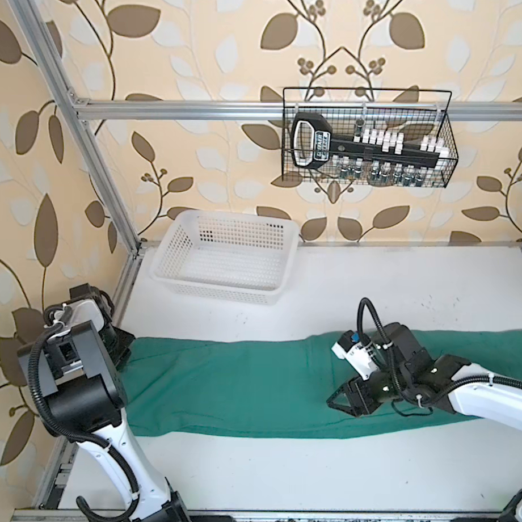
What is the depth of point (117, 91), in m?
0.922
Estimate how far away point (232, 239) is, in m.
1.199
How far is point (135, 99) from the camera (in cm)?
93.9
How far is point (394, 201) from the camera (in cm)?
115.6
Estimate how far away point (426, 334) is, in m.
1.017
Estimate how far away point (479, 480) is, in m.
0.812
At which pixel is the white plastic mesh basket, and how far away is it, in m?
(245, 259), 1.192 m
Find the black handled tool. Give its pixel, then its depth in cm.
(314, 146), 87.0 cm
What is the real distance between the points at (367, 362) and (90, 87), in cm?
83.8
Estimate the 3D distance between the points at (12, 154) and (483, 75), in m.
0.955
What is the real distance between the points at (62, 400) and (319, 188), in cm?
80.2
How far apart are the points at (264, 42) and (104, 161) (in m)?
0.510
